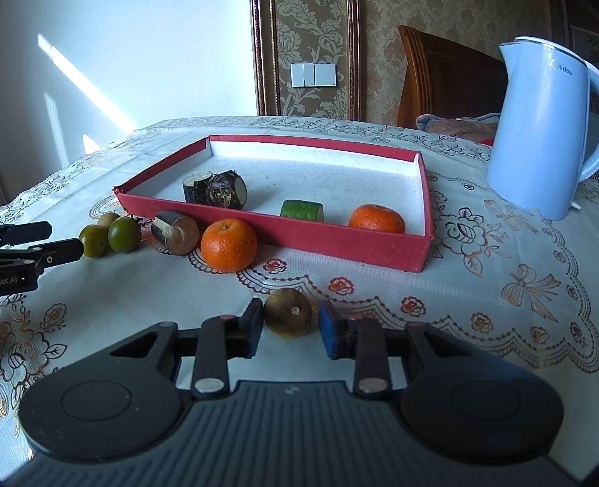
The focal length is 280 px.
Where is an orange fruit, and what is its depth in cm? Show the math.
Position in the image: (229, 242)
Endpoints: (200, 245), (257, 245)
Size in pixels = 257 − 200 = 57 px
Actual size ≈ 4.3 cm
Distance from the camera = focal length × actual size / size in pixels = 280 × 4.3 / 57 = 21.1 cm
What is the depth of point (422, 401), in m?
0.048
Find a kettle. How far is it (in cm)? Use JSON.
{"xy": [525, 180], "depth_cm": 25.9}
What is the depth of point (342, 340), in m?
0.094
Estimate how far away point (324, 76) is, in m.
0.905
